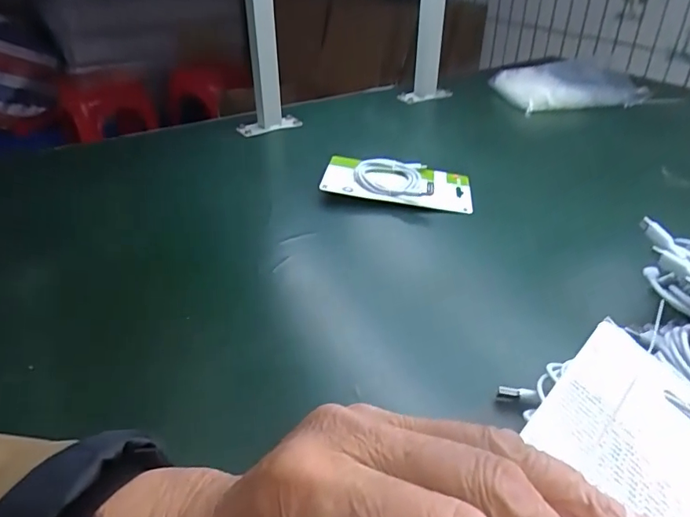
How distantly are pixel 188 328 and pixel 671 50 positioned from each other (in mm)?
1376

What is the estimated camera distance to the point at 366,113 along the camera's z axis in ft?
2.741

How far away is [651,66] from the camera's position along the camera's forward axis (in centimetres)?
137.1

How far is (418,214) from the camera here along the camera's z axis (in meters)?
0.585

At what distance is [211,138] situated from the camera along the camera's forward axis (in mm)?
798

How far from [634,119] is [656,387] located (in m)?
0.719

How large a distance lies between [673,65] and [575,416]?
4.870 ft

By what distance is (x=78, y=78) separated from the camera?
215.4cm

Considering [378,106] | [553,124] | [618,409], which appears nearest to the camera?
[618,409]

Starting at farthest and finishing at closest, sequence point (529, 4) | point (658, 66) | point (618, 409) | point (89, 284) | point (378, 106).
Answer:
point (529, 4), point (658, 66), point (378, 106), point (89, 284), point (618, 409)

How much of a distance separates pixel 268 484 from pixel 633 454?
0.438 feet

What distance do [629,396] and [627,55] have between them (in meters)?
1.490

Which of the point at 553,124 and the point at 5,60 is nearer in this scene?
the point at 553,124

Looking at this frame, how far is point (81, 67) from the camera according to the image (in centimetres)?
226.7

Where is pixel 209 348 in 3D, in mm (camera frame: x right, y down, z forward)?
(-192, 128, 733)

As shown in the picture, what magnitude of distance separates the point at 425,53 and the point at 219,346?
1.823 ft

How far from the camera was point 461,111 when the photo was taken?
802mm

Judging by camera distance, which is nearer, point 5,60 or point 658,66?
point 658,66

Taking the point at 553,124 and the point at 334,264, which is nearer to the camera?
the point at 334,264

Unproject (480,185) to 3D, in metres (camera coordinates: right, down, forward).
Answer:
(0.168, -0.090, 0.637)

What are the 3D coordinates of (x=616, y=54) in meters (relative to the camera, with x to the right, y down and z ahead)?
(0.748, -0.561, 1.415)

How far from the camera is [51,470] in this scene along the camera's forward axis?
0.717ft

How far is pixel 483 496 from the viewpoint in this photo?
0.134 m
